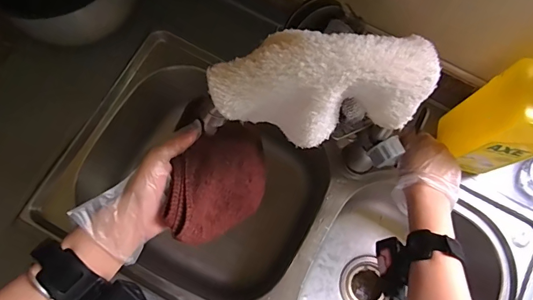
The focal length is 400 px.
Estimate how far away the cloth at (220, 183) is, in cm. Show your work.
Opposite edges: (222, 125), (222, 235)
Physical size: about 12.3 cm
Size in pixels = 235 - 125 = 110 px
Distance from the camera = focal length * physical size / size in pixels = 400 * 12.3 / 110 = 44.7 cm
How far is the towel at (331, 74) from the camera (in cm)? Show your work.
Opposite edges: (206, 75), (436, 86)
Physical size: about 18.8 cm
Size in pixels = sqrt((436 - 206)^2 + (86 - 75)^2) = 230 px
Distance from the camera = focal length * physical size / size in pixels = 400 * 18.8 / 230 = 32.7 cm
